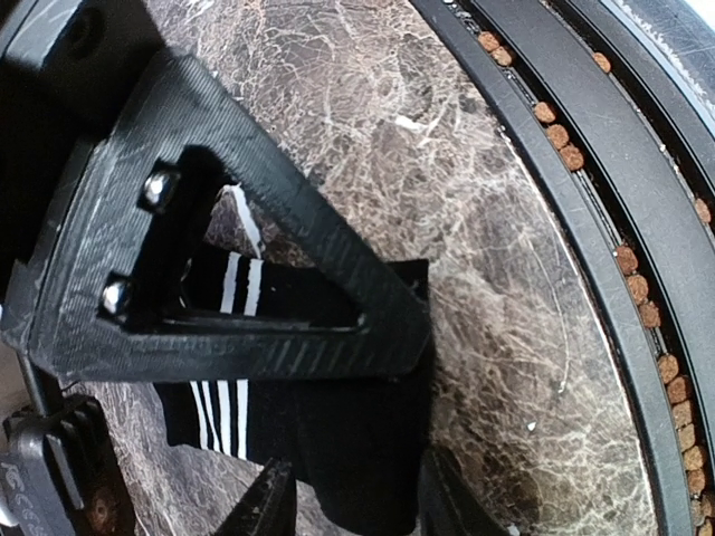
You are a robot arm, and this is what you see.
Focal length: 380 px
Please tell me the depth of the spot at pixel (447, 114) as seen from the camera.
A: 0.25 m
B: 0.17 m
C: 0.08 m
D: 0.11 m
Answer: D
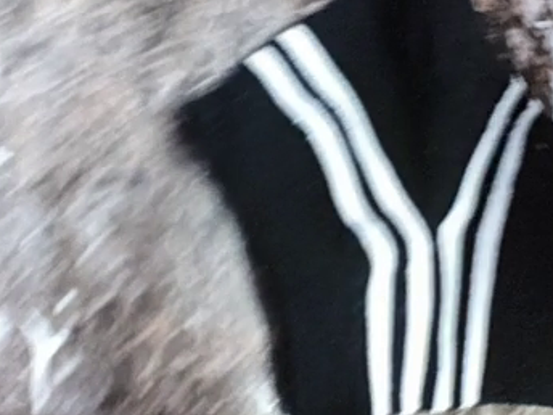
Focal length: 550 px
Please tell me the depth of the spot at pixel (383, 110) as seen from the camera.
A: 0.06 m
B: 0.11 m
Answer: B
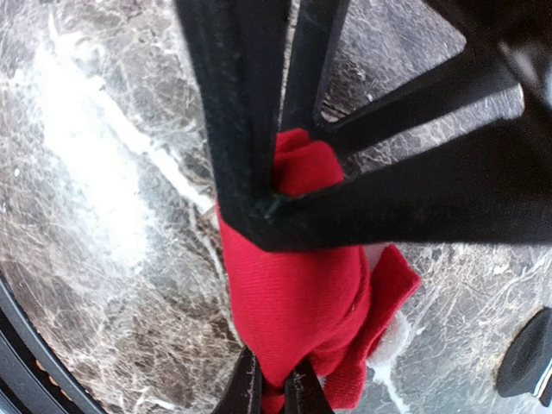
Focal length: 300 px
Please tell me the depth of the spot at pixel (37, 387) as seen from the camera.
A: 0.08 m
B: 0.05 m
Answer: A
